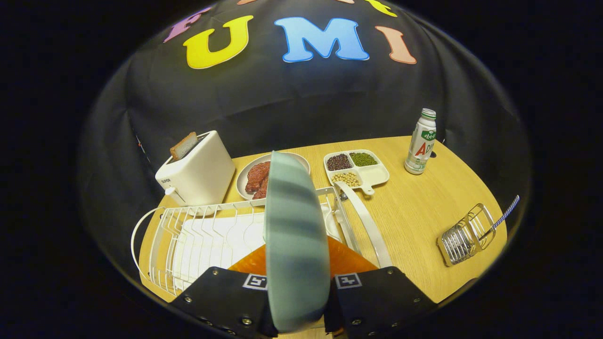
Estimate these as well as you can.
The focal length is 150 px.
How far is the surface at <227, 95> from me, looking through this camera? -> It's about 44.9 centimeters away.
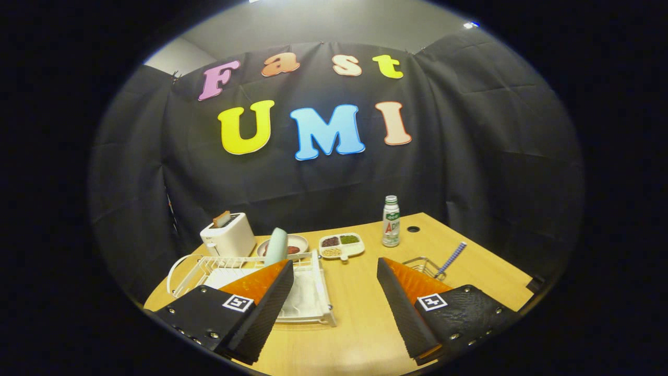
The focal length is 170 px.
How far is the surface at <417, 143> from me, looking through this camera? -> It's about 88.6 centimeters away.
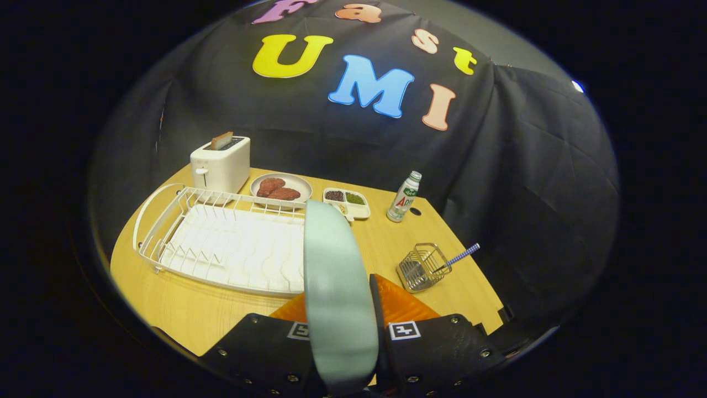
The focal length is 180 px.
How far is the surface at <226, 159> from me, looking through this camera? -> It's about 34.4 centimeters away.
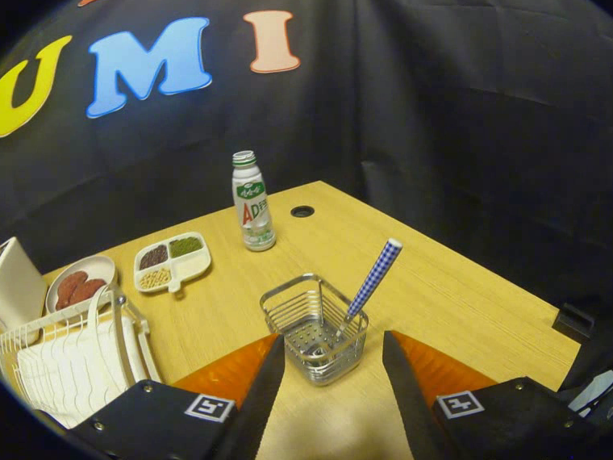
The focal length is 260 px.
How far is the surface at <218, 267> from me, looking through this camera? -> It's about 44.3 centimeters away.
